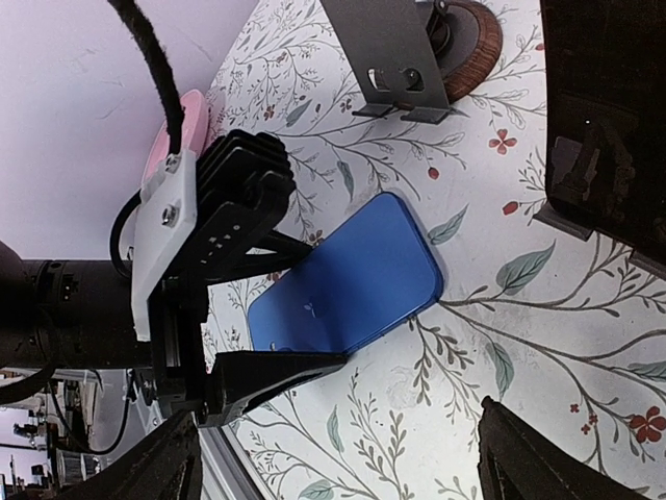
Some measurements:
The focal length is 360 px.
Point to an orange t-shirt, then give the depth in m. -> I can't tell, because I don't see any orange t-shirt.
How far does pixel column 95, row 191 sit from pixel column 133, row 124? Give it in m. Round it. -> roughly 0.13 metres
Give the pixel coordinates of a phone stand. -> column 387, row 52
